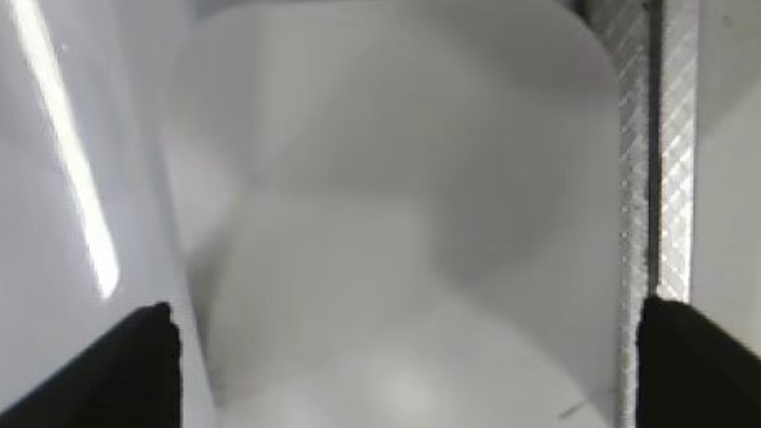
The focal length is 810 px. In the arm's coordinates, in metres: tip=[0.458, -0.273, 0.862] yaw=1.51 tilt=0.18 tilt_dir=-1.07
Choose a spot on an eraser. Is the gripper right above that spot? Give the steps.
Eraser: pixel (408, 233)
Spot straight below the gripper: (403, 355)
Error right in the picture ≈ 0.001 m
Error up in the picture ≈ 0.020 m
Picture right, in the arm's axes = (cos(yaw), sin(yaw)) = (cos(1.51), sin(1.51)) = (0.061, 0.998)
Picture up, in the arm's axes = (-sin(yaw), cos(yaw)) = (-0.998, 0.061)
Move = error right × picture right + error up × picture up = 0.001 × (0.061, 0.998) + 0.020 × (-0.998, 0.061) = (-0.020, 0.002) m
Target = tip + move = (0.458, -0.273) + (-0.020, 0.002) = (0.438, -0.271) m
Length of the move = √((-0.020)² + 0.002²) = 0.02010 m
Lined up (within 0.02 m)? 0.02010 ≥ 0.02, so no
